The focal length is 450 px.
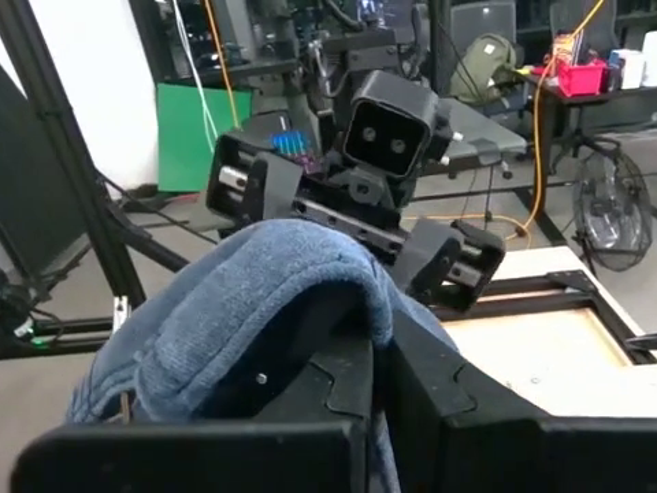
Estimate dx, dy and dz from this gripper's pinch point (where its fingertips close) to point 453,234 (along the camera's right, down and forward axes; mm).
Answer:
(58, -25, 138)

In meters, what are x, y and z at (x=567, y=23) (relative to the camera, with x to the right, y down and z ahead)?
(1.431, -1.333, 2.604)

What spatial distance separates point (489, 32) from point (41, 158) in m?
3.229

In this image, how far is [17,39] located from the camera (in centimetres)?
51.9

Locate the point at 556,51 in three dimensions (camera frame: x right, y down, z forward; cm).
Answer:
(116.4, -99.7, 222.4)

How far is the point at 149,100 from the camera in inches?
143.98

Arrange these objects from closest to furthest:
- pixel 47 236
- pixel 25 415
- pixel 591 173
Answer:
pixel 25 415 → pixel 591 173 → pixel 47 236

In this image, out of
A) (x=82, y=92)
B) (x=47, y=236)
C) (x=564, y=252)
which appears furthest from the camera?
(x=82, y=92)

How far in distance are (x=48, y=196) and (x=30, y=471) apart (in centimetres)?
354.9

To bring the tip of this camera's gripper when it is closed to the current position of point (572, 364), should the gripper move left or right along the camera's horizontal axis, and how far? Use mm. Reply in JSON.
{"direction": "right", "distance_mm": 322}

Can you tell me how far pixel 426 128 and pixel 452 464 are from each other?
8.38 inches

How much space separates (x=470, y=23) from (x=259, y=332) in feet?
11.768

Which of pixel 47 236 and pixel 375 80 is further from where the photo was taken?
pixel 47 236

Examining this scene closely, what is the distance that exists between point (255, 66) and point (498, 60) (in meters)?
1.855

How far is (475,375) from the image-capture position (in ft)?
0.223

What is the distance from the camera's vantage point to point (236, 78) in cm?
359.2

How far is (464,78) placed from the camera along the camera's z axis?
3.023 m

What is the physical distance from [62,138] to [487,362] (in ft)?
2.136

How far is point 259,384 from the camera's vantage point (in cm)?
10.3

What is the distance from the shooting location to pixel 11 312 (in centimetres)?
76.3

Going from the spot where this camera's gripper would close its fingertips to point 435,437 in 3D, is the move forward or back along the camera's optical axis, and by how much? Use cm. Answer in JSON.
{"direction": "back", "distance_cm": 4.9}

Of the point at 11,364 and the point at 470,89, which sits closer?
the point at 11,364

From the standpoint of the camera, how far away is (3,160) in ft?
8.767

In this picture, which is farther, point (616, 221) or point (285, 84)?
point (285, 84)

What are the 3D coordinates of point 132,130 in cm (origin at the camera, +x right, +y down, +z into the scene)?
(-159.0, -93.7, 360.0)

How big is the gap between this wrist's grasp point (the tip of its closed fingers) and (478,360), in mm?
577

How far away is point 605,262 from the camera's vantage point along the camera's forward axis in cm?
204.8
